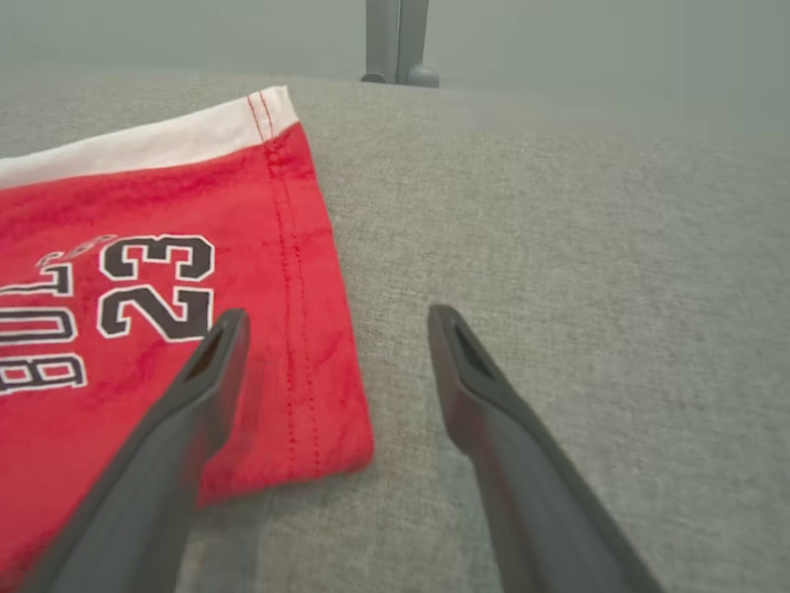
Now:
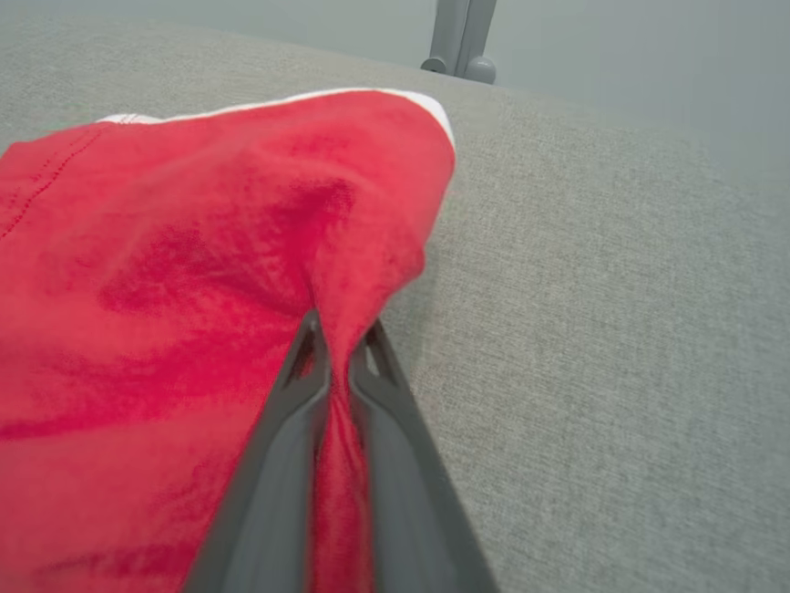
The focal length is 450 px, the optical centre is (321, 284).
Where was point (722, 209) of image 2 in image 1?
[764, 203]
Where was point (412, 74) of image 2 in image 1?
[344, 88]
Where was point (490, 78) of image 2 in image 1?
[434, 83]
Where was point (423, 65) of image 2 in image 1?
[362, 78]
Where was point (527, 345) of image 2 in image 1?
[582, 462]
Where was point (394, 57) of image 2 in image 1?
[329, 72]
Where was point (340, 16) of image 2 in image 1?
[265, 41]
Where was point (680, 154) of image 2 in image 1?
[688, 140]
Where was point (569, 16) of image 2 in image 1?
[508, 10]
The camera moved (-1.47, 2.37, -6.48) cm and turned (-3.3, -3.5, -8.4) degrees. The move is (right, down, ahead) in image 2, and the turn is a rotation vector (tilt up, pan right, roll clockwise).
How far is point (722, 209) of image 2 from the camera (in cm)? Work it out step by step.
Match in image 1: (764, 203)
Lens distortion: too large to triangulate
Depth by eye ≈ 22.7 cm
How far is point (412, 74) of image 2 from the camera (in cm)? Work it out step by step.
Match in image 1: (344, 88)
Lens distortion: small
Without the rotation = (344, 88) rotated by (3.3, 3.5, 8.4) degrees = (404, 63)
Parallax in y = 63 - 74 = -11 px
Pixels from centre = 63 - 284 = -221 px
Depth = (focal length × move down - pixels from centre × move ahead) / parallax = (450 × 2.37 - (-221) × (-6.48)) / (-11) = (1066.5 - 1432.08) / (-11) = -365.58 / (-11) = 33.2 cm
